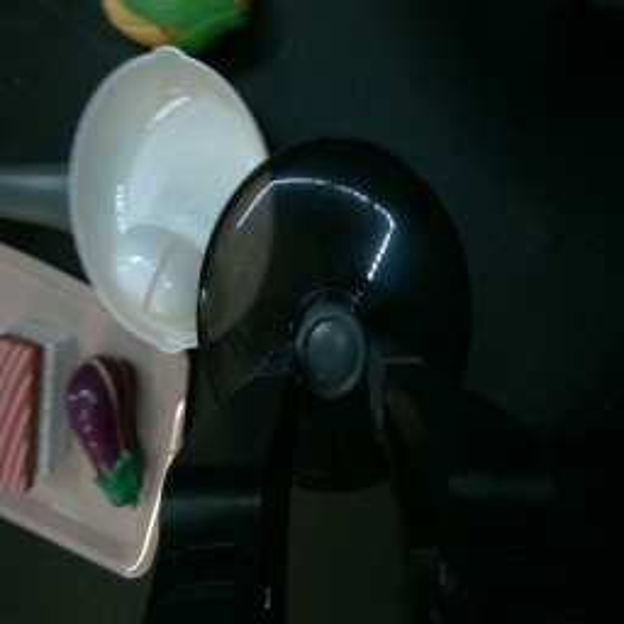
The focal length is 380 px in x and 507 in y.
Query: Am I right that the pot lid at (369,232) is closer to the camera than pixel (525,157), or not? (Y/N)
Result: Y
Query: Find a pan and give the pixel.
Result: (147,147)
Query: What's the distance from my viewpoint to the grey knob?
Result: approximately 12.7 centimeters
